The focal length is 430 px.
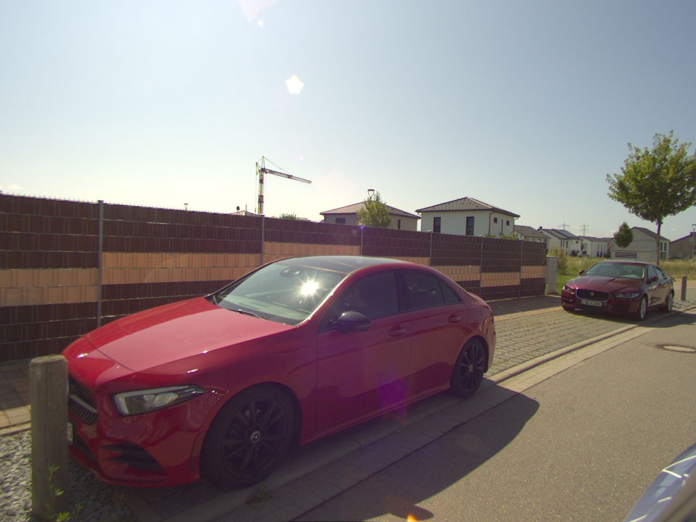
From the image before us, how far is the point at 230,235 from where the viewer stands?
6.73 m

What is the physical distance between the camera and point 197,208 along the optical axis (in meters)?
6.32

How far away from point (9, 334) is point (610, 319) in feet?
37.9

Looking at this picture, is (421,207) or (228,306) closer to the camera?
(228,306)

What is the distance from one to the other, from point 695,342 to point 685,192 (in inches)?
355

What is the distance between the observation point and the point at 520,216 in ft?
197

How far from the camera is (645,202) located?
1585cm

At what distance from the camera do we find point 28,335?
4.81 meters

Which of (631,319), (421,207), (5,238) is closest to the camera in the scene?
(5,238)

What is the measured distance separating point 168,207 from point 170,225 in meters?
0.24

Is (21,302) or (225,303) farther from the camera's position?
(21,302)

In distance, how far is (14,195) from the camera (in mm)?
4661

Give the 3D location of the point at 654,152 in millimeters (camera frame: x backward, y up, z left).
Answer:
(-14860, 3502, -10208)

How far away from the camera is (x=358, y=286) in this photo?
159 inches

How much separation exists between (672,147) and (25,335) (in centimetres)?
1845

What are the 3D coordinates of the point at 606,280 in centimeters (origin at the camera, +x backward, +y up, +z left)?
(-1123, -47, -653)

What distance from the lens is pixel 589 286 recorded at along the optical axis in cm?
1122

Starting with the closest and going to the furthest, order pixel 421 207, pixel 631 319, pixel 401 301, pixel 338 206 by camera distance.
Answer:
pixel 401 301, pixel 631 319, pixel 421 207, pixel 338 206

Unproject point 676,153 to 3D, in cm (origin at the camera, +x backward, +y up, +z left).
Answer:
(-1516, 351, -1116)

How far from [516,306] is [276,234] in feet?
24.6

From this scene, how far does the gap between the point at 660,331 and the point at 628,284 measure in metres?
2.04

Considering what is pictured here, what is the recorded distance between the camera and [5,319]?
182 inches

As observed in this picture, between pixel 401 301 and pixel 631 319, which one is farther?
pixel 631 319
